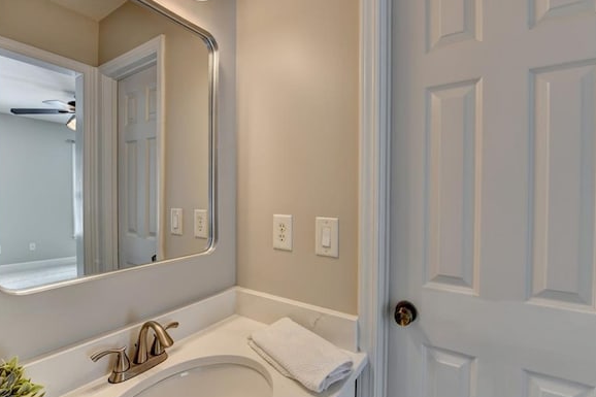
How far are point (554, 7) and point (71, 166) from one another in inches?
48.9

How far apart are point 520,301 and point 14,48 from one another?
4.36 ft

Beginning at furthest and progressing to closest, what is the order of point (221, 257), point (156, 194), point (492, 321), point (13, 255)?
point (221, 257) → point (156, 194) → point (492, 321) → point (13, 255)

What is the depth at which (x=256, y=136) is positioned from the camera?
109 centimetres

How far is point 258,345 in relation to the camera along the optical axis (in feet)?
2.78

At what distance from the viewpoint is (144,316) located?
0.84 m

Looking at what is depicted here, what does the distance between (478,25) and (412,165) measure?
1.33 feet

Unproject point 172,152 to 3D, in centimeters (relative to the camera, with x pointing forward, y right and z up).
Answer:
(98, -42, 16)

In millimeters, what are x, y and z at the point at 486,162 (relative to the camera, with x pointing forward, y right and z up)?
(752, 507, 97)

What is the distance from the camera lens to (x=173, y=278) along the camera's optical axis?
924mm

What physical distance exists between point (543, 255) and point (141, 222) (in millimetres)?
1106

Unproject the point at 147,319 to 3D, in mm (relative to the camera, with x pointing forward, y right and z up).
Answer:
(848, -442, -357)

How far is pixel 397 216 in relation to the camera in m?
0.87

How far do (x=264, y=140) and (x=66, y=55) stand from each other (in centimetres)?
58

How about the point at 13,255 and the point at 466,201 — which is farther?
the point at 466,201

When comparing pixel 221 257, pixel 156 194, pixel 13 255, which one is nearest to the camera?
pixel 13 255

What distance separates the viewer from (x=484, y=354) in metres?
0.76

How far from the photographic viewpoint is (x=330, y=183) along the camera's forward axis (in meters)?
0.92

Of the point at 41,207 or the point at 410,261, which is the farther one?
the point at 410,261

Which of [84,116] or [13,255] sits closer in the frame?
[13,255]

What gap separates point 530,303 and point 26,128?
50.1 inches

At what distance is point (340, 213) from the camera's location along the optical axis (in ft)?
2.96

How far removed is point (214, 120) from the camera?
3.53 feet
